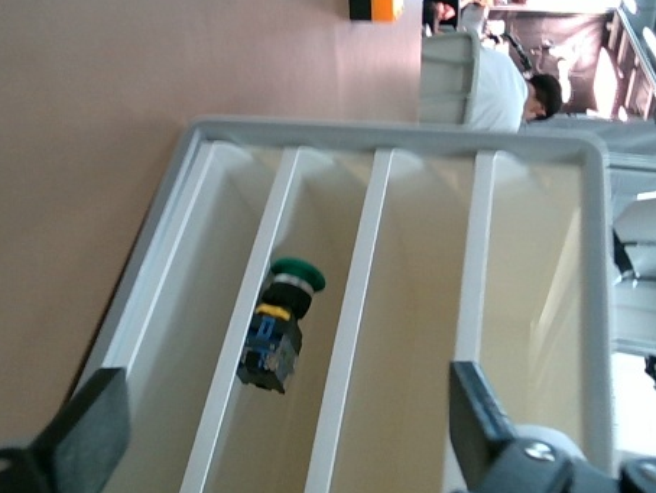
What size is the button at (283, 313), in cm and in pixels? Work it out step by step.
Actual size ≈ 8.1 cm
Edges: (259, 387), (301, 261)
Size in pixels = √((301 − 259)² + (387 − 261)²) = 133 px
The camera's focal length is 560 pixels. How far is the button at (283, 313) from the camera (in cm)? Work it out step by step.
Depth = focal length × actual size / size in pixels = 560 × 8.1 / 133 = 34.1 cm
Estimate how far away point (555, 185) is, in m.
0.379
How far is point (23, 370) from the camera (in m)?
0.291
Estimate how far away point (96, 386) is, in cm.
13.7
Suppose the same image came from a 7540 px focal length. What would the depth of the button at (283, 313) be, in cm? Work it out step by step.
Depth = focal length × actual size / size in pixels = 7540 × 8.1 / 133 = 459.2 cm
